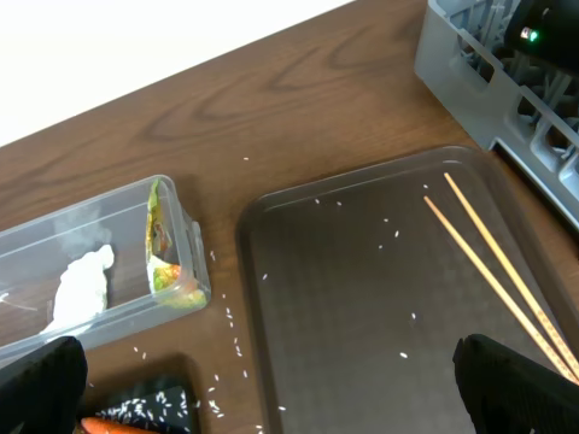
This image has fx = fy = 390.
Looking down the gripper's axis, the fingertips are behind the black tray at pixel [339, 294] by 10.3 in.
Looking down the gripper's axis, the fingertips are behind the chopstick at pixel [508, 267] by 10.0 in.
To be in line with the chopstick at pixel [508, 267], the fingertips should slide 9.2 in to the right.
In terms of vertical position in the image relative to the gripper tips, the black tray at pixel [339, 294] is further up.
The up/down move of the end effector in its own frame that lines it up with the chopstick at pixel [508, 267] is 5.6 in down.
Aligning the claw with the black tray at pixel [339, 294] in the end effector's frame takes 2.8 in to the right and 7.1 in down.
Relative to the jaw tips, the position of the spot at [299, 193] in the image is higher.
